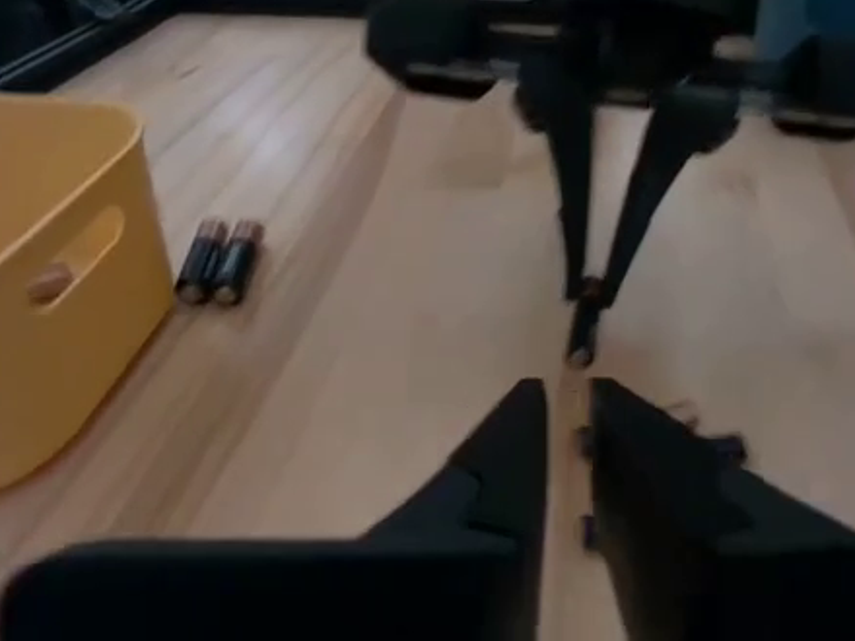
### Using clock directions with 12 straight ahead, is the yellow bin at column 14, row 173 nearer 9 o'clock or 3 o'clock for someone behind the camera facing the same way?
9 o'clock

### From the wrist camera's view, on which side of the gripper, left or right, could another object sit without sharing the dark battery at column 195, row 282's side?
right

